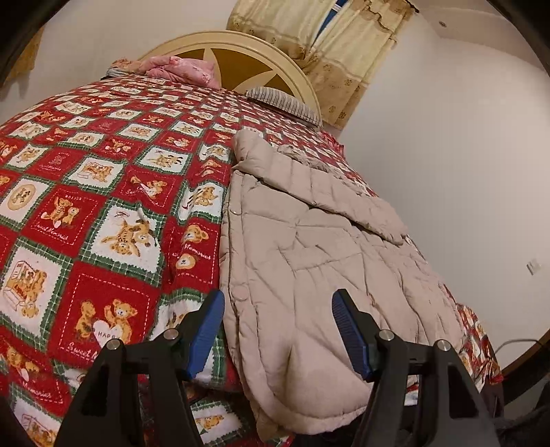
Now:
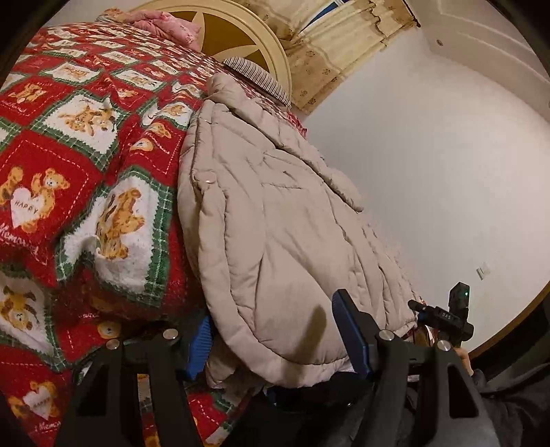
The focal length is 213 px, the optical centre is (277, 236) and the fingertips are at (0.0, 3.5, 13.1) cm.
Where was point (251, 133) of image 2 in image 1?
[282, 205]
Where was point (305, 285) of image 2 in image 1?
[329, 365]
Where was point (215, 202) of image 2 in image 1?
[248, 323]
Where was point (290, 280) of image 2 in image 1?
[315, 364]
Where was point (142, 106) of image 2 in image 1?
[174, 202]
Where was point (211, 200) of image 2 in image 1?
[245, 322]
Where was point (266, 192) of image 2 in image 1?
[297, 282]
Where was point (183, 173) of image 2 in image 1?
[223, 286]
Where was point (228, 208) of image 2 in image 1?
[259, 325]
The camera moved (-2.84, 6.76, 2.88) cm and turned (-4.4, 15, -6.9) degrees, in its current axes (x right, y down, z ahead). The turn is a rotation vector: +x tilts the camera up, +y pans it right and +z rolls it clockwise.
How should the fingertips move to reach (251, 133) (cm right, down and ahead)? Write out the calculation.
Match in image 1: (282, 205)
Lens distortion: too large to triangulate
Estimated depth ≈ 24.9 cm
Right of the camera ≈ -3.3 cm
Down from the camera ≈ -13.3 cm
From the fingertips = (right, down, depth) - fingertips = (-3.3, -13.3, 24.9) - (0.0, 3.5, 13.1) = (-3.3, -16.8, 11.8) cm
Would the fingertips close on that exact spot? no
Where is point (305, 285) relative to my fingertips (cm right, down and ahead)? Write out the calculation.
Match in image 1: (329, 365)
Lens distortion: too large to triangulate
Estimated depth ≈ 13.1 cm
Right of the camera = (x - centre x) × depth / focal length = (305 - 277) × 13.1 / 213 = 1.7 cm
Down from the camera = (y - centre y) × depth / focal length = (285 - 236) × 13.1 / 213 = 3.0 cm
From the fingertips = (right, down, depth) - fingertips = (1.7, 3.0, 13.1) - (0.0, 3.5, 13.1) = (1.7, -0.5, 0.0) cm
Would the fingertips close on that exact spot? yes
